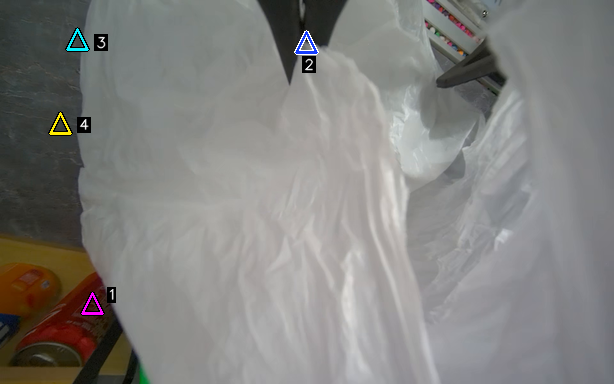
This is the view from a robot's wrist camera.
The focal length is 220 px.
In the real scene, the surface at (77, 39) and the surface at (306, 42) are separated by 0.334 meters, point to point.
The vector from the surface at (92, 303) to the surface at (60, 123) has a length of 0.204 meters.
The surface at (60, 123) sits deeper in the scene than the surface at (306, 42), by 0.191 meters.
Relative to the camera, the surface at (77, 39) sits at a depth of 0.243 meters.
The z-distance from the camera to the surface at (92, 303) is 0.242 meters.
